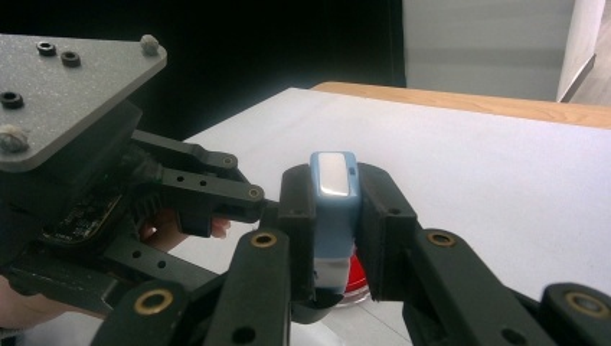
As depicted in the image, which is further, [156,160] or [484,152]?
[484,152]

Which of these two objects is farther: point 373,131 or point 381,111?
point 381,111

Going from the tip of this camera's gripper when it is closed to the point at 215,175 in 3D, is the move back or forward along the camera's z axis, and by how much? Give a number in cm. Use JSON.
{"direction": "forward", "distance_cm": 4.0}

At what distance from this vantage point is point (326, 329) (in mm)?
199

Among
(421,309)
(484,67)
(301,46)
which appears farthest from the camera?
(484,67)

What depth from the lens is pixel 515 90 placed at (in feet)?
4.933

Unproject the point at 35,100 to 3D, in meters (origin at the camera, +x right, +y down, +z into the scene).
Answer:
(-0.072, -0.019, 0.083)

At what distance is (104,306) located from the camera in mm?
103

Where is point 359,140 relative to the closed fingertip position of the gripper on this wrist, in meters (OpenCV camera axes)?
(0.061, -0.047, 0.289)

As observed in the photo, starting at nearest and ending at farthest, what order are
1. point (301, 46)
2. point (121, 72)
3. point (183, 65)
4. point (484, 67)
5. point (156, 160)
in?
1. point (121, 72)
2. point (156, 160)
3. point (183, 65)
4. point (301, 46)
5. point (484, 67)

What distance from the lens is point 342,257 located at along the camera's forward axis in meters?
0.095

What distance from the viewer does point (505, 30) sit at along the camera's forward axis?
55.09 inches

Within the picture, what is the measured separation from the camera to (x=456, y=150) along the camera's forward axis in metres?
0.333

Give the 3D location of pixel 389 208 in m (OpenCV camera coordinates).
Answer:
(0.020, 0.008, 0.074)

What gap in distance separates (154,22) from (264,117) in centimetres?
35.5

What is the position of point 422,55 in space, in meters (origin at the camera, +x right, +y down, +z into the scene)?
(0.637, -0.631, 1.684)

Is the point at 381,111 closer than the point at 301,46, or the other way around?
the point at 381,111

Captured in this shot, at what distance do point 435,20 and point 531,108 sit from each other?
4.503 ft

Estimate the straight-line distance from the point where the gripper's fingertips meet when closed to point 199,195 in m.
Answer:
0.064

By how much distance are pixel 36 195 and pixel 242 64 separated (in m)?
0.800

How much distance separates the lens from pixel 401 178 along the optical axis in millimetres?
315

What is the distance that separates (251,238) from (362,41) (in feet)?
4.304

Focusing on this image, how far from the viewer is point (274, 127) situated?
496 mm

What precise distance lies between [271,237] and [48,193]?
82 millimetres

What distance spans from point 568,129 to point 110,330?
412 millimetres

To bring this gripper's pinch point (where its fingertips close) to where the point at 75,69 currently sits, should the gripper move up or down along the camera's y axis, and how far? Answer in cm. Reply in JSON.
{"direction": "up", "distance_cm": 3.7}

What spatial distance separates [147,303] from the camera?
5.5 centimetres
